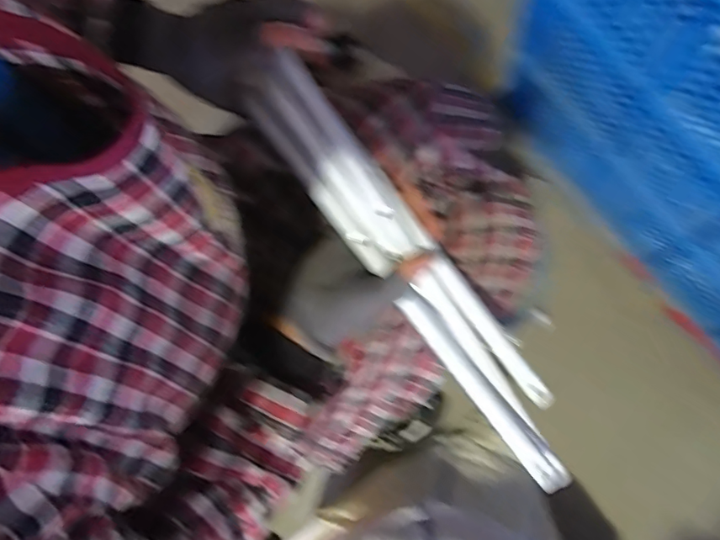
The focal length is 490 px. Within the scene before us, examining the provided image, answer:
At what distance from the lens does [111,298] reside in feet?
0.70

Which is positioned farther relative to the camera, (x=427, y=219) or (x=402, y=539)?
(x=402, y=539)

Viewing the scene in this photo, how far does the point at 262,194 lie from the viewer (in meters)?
0.46

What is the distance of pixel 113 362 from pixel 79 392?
2.0 cm

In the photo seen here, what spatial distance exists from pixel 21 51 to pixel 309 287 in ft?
0.77

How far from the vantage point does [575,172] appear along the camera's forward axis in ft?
2.39

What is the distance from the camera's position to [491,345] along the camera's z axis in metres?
0.39

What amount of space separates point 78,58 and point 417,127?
27.8 centimetres

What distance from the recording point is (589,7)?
0.51m

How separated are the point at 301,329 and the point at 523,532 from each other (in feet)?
1.53

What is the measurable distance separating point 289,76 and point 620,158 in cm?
45.7

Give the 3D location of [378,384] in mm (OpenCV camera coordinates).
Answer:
(18, 106, 454)

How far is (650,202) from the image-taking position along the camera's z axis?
0.63 m

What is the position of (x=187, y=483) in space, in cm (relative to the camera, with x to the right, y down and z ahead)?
(-11.4, 14.2, 33.8)

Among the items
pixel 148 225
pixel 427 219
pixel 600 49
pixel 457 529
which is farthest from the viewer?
pixel 457 529

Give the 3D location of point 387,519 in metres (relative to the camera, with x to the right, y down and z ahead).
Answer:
(0.035, 0.310, 0.610)

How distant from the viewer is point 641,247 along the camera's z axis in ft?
2.34

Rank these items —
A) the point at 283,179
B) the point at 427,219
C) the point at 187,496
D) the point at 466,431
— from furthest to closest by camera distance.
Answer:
the point at 466,431, the point at 283,179, the point at 427,219, the point at 187,496

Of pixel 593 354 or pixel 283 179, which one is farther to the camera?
pixel 593 354

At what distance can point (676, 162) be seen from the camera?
1.765 feet

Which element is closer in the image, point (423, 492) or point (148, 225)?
point (148, 225)

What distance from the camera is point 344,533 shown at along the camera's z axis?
619 mm

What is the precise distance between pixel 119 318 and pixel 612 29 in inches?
21.15
